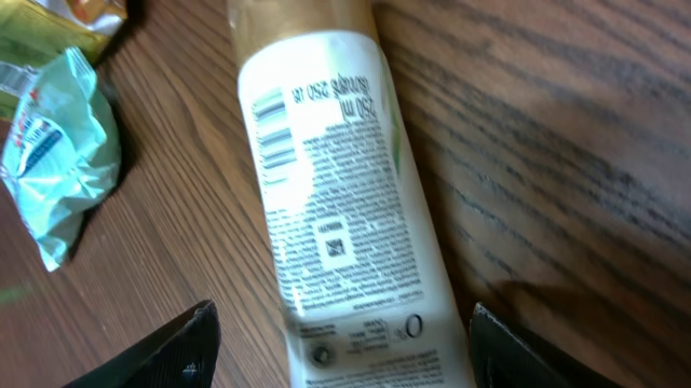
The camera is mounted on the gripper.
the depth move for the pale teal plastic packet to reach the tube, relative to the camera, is closer
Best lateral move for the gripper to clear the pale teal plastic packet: right.
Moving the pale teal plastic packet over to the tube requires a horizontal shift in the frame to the right.
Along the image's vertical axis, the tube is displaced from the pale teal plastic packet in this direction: down.
